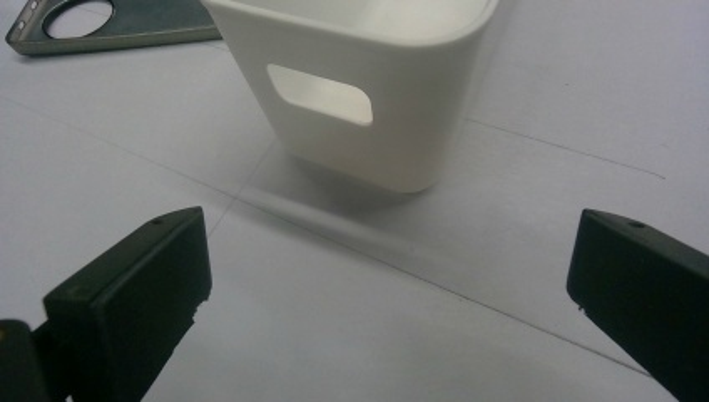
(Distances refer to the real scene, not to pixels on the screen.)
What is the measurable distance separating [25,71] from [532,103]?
1.110ft

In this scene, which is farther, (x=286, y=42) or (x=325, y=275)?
(x=325, y=275)

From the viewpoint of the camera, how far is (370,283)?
16.4 centimetres

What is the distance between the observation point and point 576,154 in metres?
0.186

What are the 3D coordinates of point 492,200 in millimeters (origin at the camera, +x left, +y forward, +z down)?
(-68, 178, 0)

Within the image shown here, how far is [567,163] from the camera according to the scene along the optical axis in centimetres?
18.5

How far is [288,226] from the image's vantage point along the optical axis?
0.591 ft

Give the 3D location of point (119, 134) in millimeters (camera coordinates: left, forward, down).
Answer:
(142, 218, -40)

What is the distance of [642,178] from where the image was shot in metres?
0.177

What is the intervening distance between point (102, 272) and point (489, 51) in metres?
0.232

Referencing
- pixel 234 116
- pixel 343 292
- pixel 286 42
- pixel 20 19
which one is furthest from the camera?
pixel 20 19

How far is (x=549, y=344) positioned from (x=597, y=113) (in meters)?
0.130

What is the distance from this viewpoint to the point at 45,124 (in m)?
0.228

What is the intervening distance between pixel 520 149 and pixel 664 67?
106mm

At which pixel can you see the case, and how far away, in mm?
(107, 25), 270 mm

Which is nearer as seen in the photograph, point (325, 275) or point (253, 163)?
point (325, 275)

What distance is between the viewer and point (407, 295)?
0.160 m

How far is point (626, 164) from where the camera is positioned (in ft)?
0.597
